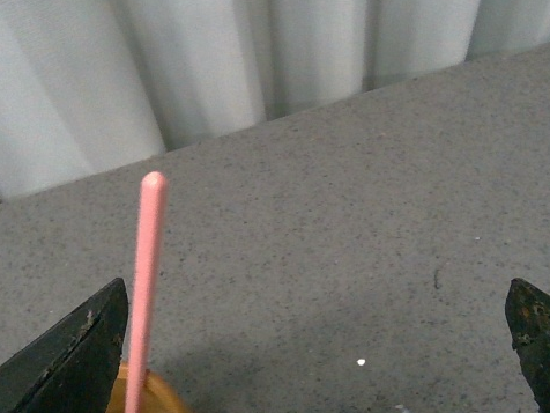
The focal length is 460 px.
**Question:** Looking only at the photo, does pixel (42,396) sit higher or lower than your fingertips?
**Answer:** In the photo, pixel (42,396) appears lower than the fingertips.

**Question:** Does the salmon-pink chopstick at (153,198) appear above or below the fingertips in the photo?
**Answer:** The salmon-pink chopstick at (153,198) appears above the fingertips in the photo.

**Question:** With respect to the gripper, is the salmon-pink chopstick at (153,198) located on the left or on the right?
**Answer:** Pretty sure it's left.

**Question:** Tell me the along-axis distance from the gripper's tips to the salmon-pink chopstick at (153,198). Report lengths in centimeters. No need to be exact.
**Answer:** Estimated 5 cm.

